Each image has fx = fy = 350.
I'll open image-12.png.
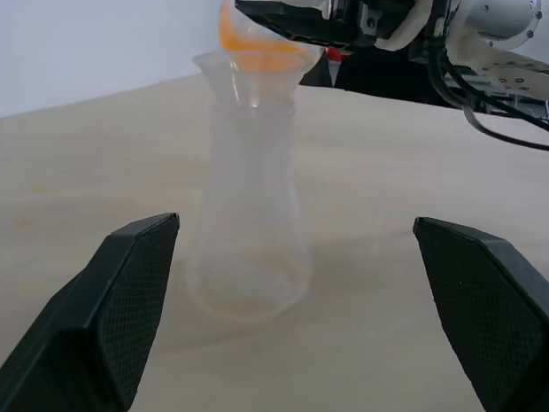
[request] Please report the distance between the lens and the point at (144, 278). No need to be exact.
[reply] I'd say 7 centimeters.
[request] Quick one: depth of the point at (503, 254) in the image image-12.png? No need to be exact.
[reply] Roughly 7 centimeters.
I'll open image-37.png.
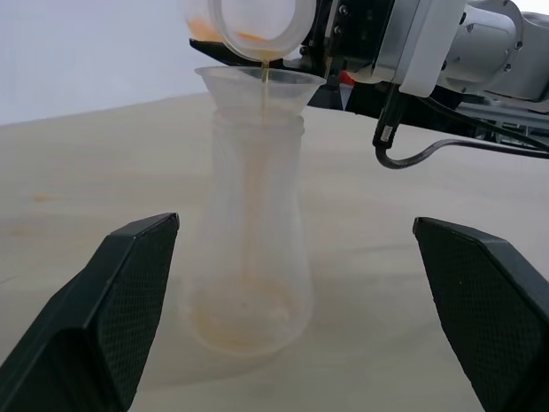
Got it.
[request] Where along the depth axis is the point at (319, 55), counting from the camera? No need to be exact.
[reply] The depth is 19 centimeters.
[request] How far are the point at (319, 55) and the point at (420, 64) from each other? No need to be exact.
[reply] Approximately 5 centimeters.
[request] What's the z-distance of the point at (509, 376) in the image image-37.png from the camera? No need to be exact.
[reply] Close to 6 centimeters.
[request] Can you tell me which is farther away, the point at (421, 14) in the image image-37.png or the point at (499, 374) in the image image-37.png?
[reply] The point at (421, 14) in the image image-37.png is deeper.
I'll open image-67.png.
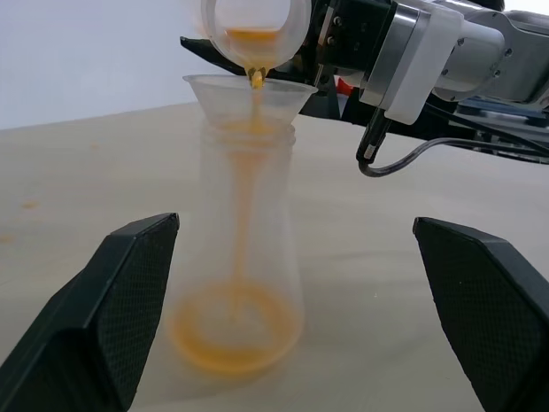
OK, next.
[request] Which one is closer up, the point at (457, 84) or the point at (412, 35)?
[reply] It looks like the point at (412, 35) is nearer.
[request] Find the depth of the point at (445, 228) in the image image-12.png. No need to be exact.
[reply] Its depth is about 9 centimeters.
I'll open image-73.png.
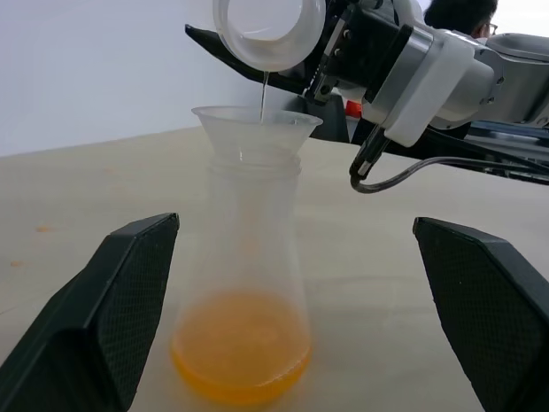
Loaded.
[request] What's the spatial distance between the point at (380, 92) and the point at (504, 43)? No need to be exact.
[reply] Best guess: 13 centimeters.
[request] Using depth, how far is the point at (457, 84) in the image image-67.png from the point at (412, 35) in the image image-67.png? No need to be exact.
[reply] Just about 6 centimeters.
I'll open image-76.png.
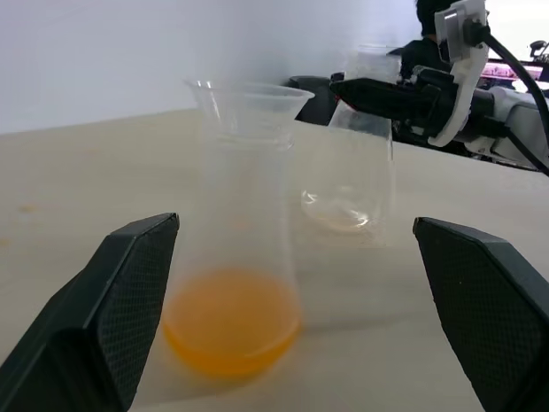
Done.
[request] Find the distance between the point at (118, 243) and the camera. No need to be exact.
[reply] Estimated at 7 centimeters.
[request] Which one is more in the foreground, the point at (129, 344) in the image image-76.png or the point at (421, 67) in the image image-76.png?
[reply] It looks like the point at (129, 344) in the image image-76.png is nearer.
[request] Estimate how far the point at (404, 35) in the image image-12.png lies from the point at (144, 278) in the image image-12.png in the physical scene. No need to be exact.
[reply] About 23 centimeters.
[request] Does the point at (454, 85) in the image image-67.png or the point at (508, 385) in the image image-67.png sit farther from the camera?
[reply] The point at (454, 85) in the image image-67.png lies farther out.
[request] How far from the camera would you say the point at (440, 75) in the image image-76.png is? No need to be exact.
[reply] I'd estimate 28 centimeters.
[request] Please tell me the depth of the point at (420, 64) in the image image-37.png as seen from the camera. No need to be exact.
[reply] Around 18 centimeters.
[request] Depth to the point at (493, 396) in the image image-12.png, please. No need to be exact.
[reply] It's roughly 7 centimeters from the lens.
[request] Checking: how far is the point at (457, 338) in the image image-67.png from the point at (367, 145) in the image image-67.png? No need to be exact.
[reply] approx 17 centimeters
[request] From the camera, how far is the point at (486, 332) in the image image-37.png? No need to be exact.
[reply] Its depth is about 7 centimeters.
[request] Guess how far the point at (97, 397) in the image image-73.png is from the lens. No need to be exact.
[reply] Somewhere near 6 centimeters.
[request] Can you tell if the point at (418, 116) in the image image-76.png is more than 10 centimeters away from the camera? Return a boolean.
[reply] true
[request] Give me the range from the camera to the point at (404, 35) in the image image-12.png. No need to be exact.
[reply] 23 centimeters.
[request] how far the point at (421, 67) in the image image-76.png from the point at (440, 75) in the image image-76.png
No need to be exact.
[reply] I'd say 2 centimeters.
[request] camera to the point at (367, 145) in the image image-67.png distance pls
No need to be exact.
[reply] Its depth is about 23 centimeters.
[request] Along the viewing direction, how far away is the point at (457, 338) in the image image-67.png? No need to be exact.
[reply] That's 8 centimeters.
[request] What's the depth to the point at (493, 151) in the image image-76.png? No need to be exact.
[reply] That's 31 centimeters.
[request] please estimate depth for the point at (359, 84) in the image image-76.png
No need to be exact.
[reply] Its depth is about 29 centimeters.
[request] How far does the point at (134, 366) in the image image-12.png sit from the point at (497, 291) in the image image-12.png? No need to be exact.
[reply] Somewhere around 7 centimeters.
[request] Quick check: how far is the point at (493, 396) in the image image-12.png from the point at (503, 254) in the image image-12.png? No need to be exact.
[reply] They're about 3 centimeters apart.
